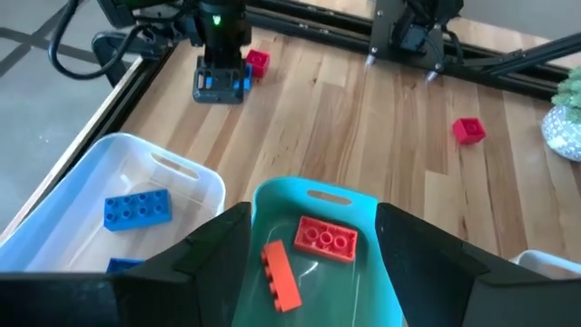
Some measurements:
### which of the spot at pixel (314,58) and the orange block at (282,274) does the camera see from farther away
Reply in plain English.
The spot at pixel (314,58) is farther.

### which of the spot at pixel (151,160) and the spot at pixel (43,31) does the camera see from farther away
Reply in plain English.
The spot at pixel (43,31) is farther.

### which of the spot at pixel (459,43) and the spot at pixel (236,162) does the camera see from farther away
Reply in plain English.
The spot at pixel (459,43) is farther.

